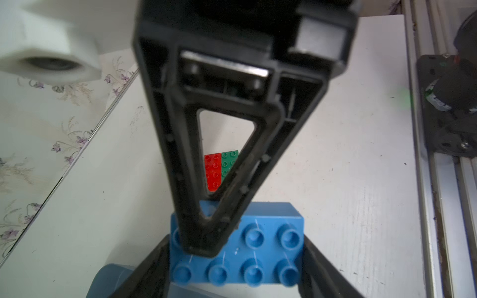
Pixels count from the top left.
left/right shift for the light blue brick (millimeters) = 12 to the right
